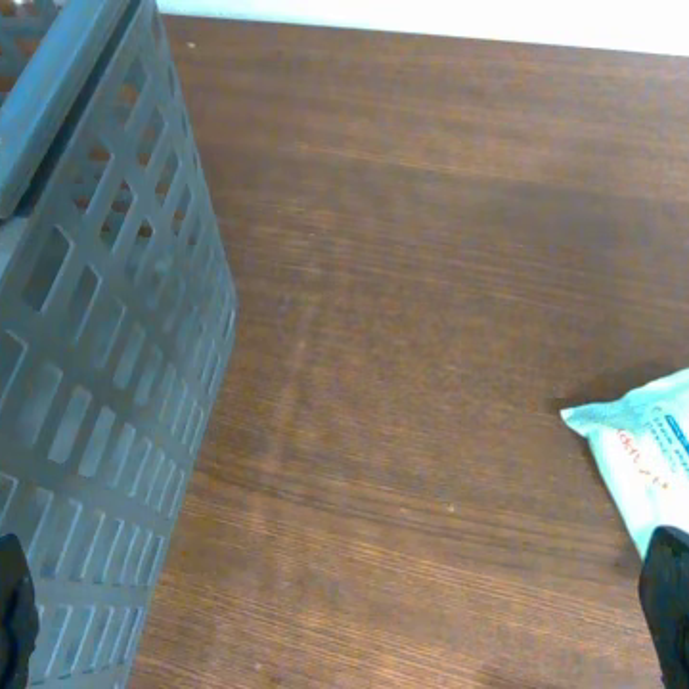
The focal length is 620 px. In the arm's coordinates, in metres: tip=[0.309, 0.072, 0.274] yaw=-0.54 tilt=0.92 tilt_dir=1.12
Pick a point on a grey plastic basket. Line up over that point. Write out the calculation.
Grey plastic basket: pixel (35, 391)
Where the gripper would land: (398, 628)
Offset right in the image: about -0.105 m
Offset up in the image: about 0.060 m
Image right, in the arm's axes = (cos(yaw), sin(yaw)) = (cos(-0.54), sin(-0.54)) = (0.858, -0.514)
Image up, in the arm's axes = (-sin(yaw), cos(yaw)) = (0.514, 0.858)
Move = offset right * image right + offset up * image up = -0.105 * (0.858, -0.514) + 0.060 * (0.514, 0.858) = (-0.059, 0.105) m
New position = tip + move = (0.309, 0.072) + (-0.059, 0.105) = (0.250, 0.177) m
Length of the move = sqrt((-0.059)^2 + 0.105^2) = 0.120 m
Already lined up (within 0.02 m)? 0.120 >= 0.02, so no
